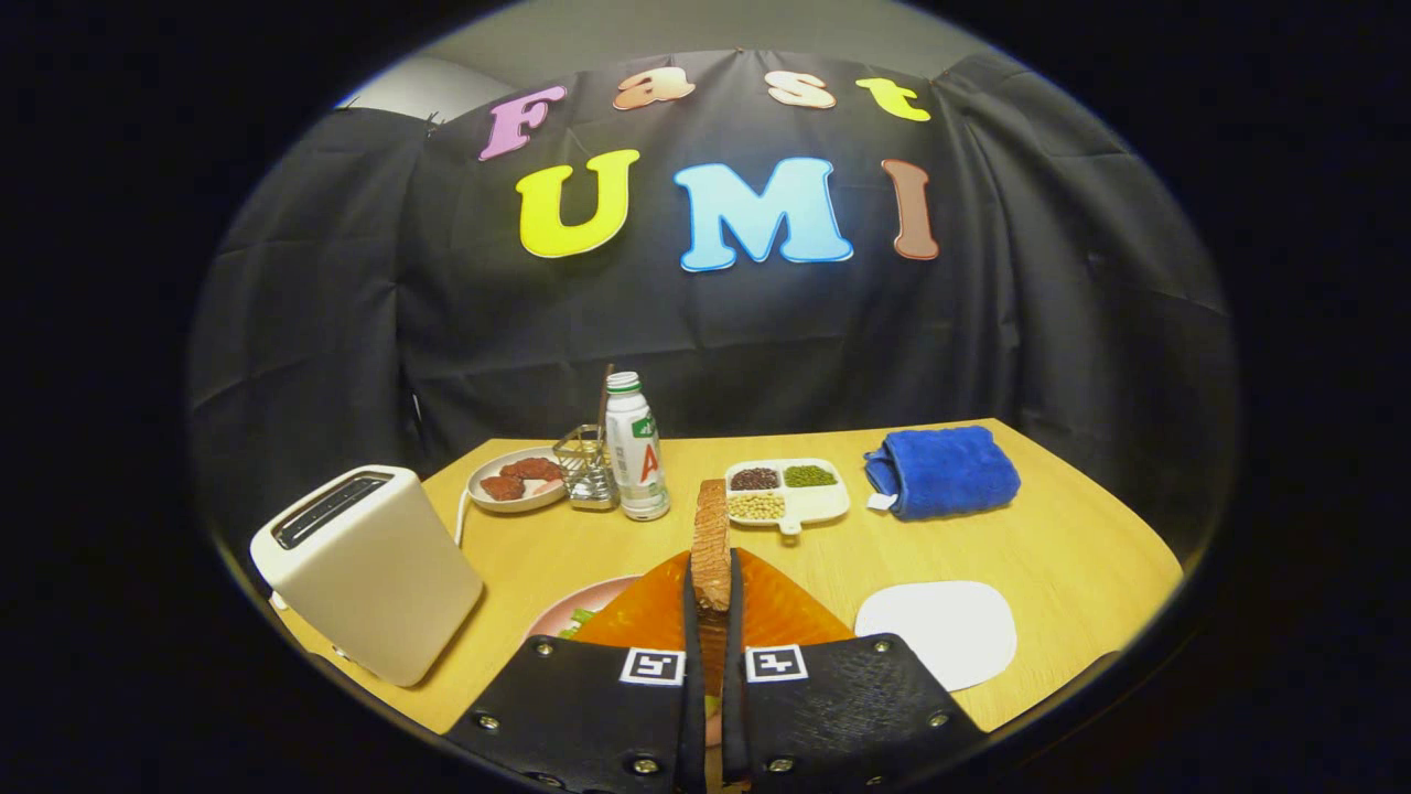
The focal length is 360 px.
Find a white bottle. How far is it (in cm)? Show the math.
Position in the image: (636, 447)
Edges: (606, 450), (658, 441)
Size in the image = √((658 - 606)² + (450 - 441)²) = 53 px
Real size ≈ 6.2 cm
Depth = focal length · real size / size in the image = 360 · 6.2 / 53 = 42.1 cm
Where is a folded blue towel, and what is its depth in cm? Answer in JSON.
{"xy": [943, 471], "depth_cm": 36.0}
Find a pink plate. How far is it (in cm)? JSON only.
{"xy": [581, 599], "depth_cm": 25.5}
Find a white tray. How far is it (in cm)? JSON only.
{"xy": [937, 631], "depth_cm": 19.9}
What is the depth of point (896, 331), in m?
0.70
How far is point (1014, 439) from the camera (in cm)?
53.8
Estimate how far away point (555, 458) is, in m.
0.58
